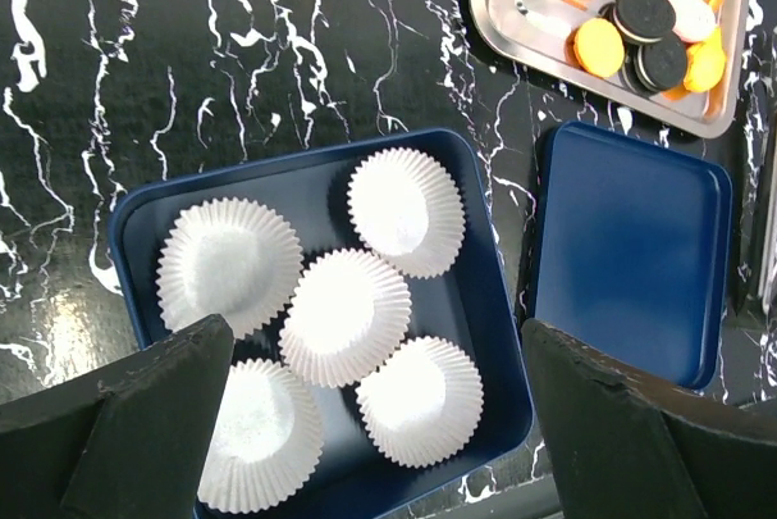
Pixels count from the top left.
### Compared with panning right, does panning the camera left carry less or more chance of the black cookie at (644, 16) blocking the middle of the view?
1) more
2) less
2

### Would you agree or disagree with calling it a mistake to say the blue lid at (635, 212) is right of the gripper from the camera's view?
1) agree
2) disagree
2

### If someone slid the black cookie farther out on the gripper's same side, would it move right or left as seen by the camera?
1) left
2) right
2

